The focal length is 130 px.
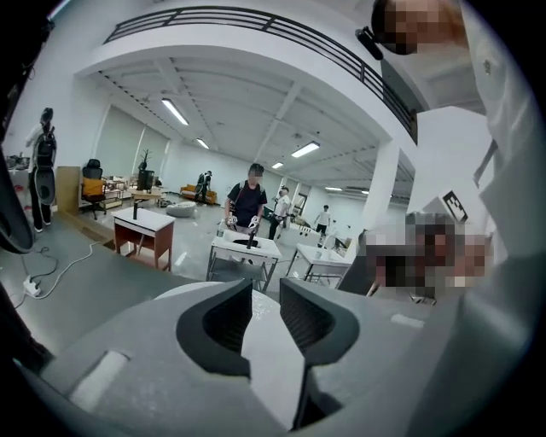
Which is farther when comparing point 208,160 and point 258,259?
point 208,160

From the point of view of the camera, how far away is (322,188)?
5.11 meters

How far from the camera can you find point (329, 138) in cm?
243.3

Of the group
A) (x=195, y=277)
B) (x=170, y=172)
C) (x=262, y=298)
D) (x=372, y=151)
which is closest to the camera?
(x=262, y=298)

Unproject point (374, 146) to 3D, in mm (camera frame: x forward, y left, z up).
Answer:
(1953, -2097, 1405)

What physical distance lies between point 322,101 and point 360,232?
2033mm

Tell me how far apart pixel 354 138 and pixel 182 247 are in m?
3.92

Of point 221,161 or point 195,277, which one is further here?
point 221,161

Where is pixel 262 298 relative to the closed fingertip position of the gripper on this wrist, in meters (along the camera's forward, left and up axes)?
(0.356, 0.038, -0.276)

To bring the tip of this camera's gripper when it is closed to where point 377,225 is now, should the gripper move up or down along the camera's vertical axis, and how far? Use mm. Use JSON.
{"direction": "down", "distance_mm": 72}

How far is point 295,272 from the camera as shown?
8.155 feet

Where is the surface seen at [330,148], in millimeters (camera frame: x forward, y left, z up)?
(2885, -1551, 1732)

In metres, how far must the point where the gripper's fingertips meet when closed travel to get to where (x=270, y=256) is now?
1.25

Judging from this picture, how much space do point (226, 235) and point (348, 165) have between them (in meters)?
3.84

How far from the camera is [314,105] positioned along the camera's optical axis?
1.62m

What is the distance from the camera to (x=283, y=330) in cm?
33.9

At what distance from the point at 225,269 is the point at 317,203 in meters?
4.74

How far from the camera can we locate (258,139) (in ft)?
12.02

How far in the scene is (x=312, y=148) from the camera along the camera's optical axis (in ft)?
8.29

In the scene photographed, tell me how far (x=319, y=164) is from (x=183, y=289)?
455.6cm

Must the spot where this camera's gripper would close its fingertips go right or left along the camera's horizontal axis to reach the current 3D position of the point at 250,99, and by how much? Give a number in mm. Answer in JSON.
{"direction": "left", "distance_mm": 362}

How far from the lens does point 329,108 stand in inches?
61.74

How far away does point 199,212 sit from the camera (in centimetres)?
429.8

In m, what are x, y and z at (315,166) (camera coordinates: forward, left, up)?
(4.237, -1.604, 1.762)

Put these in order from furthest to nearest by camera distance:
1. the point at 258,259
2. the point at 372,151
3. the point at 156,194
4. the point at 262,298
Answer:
the point at 156,194 → the point at 372,151 → the point at 258,259 → the point at 262,298

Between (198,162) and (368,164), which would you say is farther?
(198,162)

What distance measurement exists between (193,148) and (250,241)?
5537mm
